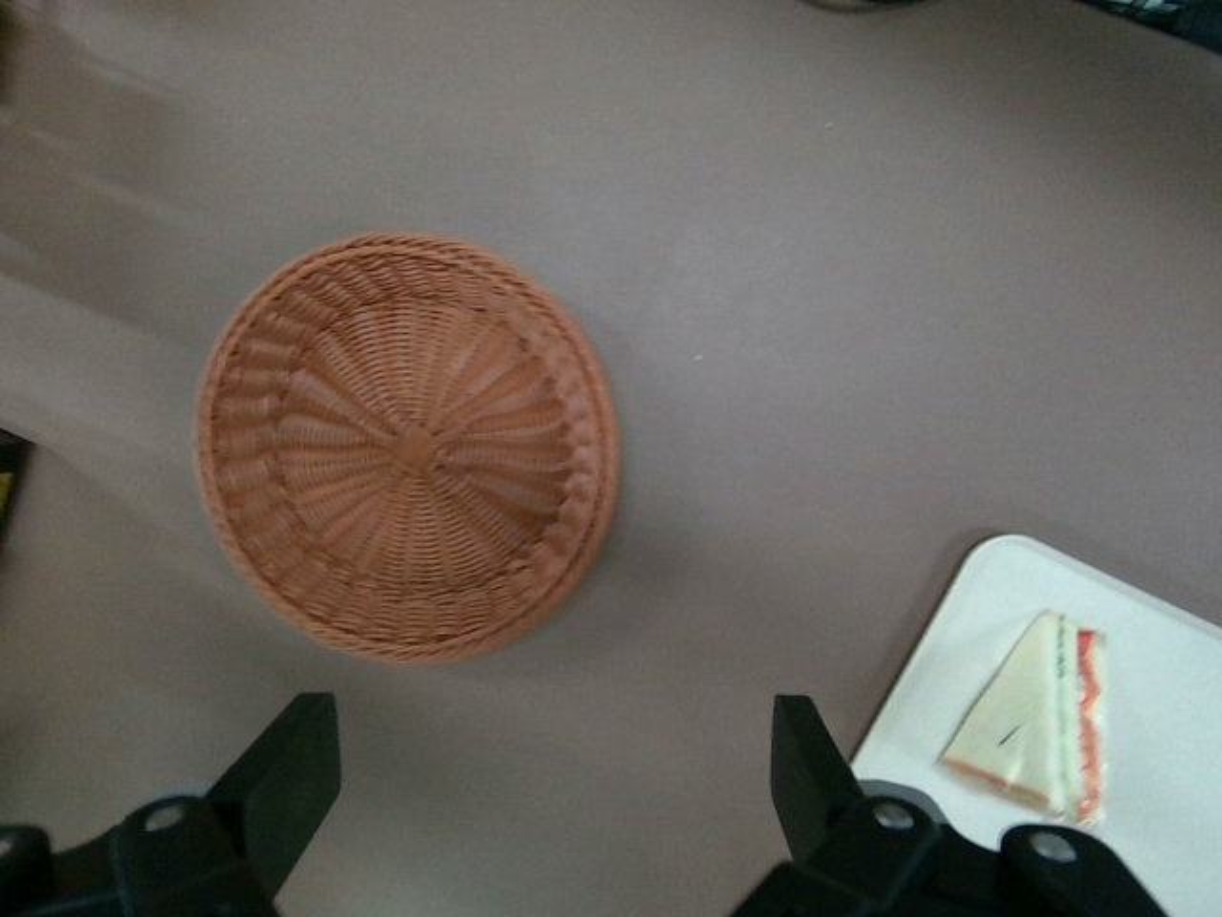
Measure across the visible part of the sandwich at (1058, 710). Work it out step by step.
Physical span ≈ 14.0 cm
Edges: (1012, 800), (1097, 635)
Span in the image = √((1097 - 1012)² + (800 - 635)²) = 186 px
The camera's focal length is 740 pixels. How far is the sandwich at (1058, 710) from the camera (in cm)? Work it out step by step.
Distance = focal length × physical span / span in the image = 740 × 14.0 / 186 = 55.7 cm
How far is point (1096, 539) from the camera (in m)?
0.538
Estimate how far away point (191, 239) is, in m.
0.545
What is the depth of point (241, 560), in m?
0.516
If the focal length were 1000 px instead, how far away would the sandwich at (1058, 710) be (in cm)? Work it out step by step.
Distance = focal length × physical span / span in the image = 1000 × 14.0 / 186 = 75.3 cm
